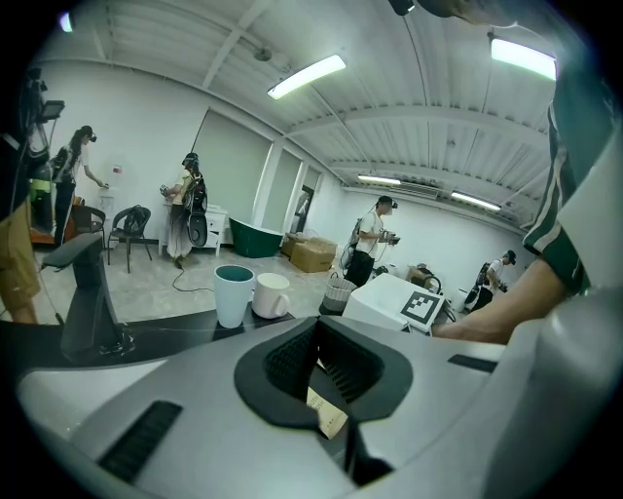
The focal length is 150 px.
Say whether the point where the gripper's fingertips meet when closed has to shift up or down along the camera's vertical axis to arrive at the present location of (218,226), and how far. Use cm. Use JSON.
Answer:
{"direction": "up", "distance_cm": 39.5}

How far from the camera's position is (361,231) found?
76.67 inches

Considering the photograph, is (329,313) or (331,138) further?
(331,138)

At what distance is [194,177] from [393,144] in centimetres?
339.5

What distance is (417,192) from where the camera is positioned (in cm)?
346.3

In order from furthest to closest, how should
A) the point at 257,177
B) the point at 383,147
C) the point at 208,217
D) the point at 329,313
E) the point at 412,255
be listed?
the point at 412,255, the point at 257,177, the point at 383,147, the point at 208,217, the point at 329,313

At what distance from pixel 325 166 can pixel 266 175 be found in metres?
1.89

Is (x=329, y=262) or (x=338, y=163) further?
(x=338, y=163)

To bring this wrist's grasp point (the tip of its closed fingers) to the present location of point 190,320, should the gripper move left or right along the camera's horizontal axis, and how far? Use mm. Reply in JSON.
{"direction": "left", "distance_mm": 278}

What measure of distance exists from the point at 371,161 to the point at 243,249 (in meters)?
3.65

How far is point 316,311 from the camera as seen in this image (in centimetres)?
169.4

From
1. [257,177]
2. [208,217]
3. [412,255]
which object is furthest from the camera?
[412,255]

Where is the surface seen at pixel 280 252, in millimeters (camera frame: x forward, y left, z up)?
(3674, 826, -148)

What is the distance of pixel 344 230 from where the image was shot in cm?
521.0

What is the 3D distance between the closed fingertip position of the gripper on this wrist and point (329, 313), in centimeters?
162.9

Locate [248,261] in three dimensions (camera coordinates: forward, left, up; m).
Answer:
(2.560, 1.185, -0.268)

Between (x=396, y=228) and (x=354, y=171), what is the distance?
218.8 cm

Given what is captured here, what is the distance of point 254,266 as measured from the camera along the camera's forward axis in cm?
243.7

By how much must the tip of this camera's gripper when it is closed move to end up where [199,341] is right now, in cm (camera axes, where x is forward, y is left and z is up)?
(10.2, 22.8, -12.9)

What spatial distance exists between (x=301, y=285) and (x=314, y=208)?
2.94 m

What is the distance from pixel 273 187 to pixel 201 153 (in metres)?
1.72

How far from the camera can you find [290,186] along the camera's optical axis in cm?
373.1

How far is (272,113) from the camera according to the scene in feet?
7.53

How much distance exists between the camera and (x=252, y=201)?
10.276 feet

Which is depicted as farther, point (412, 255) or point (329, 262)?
point (412, 255)

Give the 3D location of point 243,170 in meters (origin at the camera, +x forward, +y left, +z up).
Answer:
(2.717, 1.460, 1.620)

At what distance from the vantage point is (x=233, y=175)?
102.18 inches
